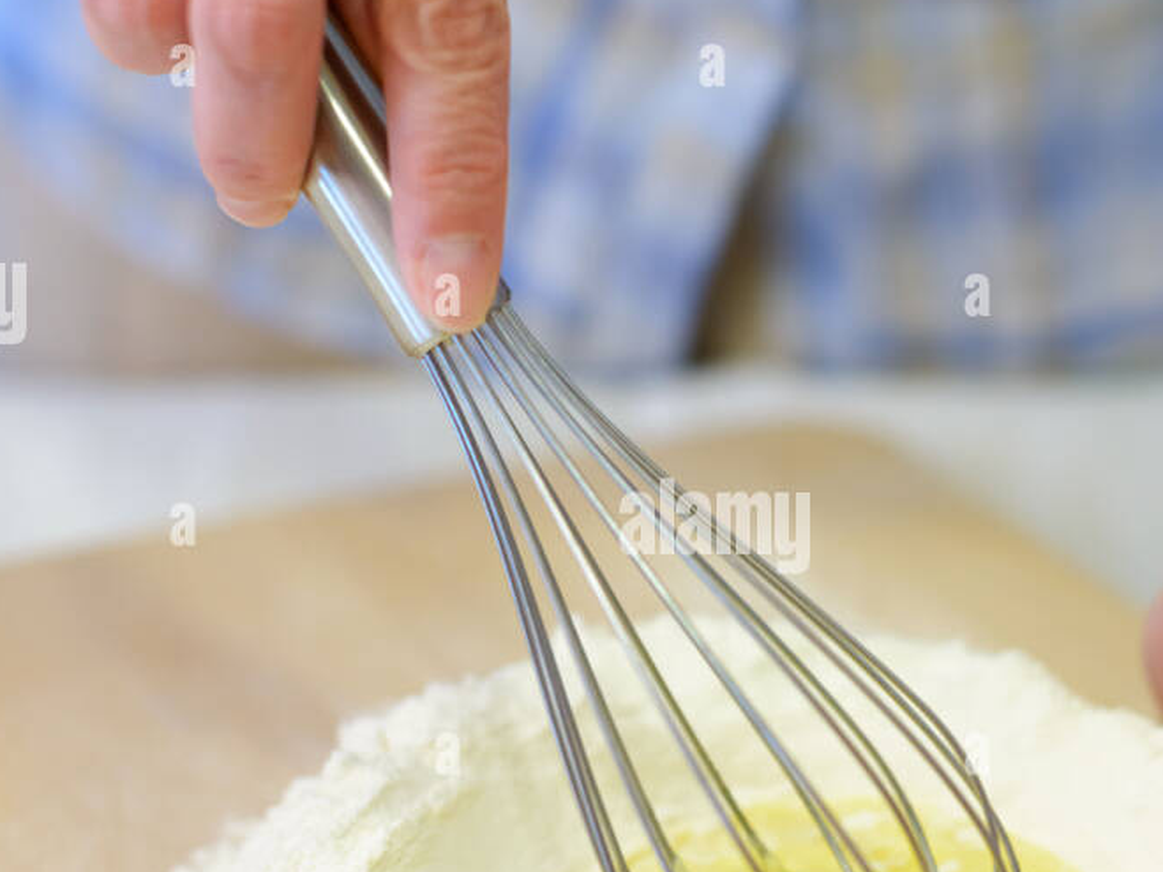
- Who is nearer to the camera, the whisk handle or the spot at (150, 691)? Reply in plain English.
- The whisk handle is nearer.
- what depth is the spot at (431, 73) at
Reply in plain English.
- Depth: 43 cm.
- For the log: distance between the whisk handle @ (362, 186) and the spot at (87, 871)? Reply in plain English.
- Looks like 15 cm.
